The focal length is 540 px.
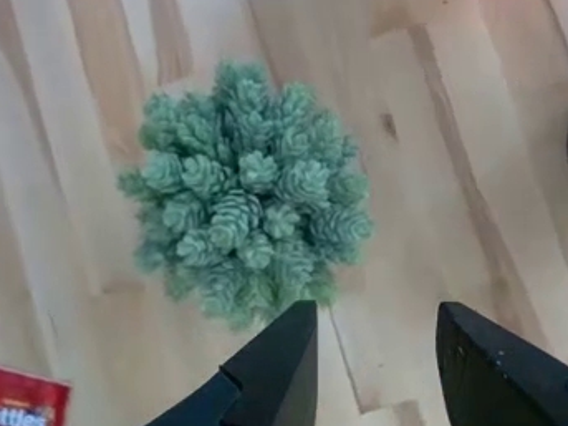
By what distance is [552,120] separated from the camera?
38.0 cm

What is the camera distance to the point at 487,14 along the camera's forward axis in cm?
39.6

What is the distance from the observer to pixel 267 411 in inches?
2.48

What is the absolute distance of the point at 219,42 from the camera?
0.432 meters

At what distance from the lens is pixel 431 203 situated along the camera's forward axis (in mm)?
391

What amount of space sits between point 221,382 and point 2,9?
0.487m

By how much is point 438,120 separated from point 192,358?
0.257 m

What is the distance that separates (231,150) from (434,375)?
22.0 centimetres

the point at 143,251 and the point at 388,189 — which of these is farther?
the point at 388,189

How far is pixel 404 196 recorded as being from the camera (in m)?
0.395

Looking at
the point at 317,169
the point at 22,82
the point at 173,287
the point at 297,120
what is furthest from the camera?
the point at 22,82

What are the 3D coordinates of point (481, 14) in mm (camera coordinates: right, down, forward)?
(148, -149, 397)

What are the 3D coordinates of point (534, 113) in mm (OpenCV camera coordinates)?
(184, -73, 383)

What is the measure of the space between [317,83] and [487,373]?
14.13 inches

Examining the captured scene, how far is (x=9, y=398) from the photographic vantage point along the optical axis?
43.3 cm

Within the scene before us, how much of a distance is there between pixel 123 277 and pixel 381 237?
0.200 meters

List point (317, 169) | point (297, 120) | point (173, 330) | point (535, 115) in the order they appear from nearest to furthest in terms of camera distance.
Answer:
point (317, 169), point (297, 120), point (535, 115), point (173, 330)

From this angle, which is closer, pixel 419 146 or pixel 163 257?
pixel 163 257

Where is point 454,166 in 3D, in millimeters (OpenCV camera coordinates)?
(126, -34, 390)

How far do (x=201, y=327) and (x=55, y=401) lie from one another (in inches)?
5.04

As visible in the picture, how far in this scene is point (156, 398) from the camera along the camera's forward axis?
1.359ft

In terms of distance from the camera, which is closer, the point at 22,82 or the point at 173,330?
the point at 173,330

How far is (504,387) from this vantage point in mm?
72
